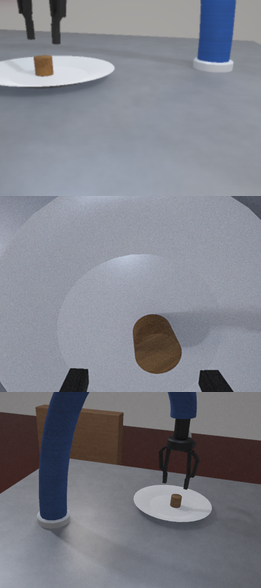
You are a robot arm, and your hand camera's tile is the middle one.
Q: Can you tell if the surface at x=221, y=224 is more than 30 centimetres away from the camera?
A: No
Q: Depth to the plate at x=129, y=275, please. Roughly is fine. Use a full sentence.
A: The distance between the lens and the plate at x=129, y=275 is 17 centimetres.
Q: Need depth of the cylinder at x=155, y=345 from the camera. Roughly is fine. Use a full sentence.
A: The photo places the cylinder at x=155, y=345 at a depth of 15 centimetres.
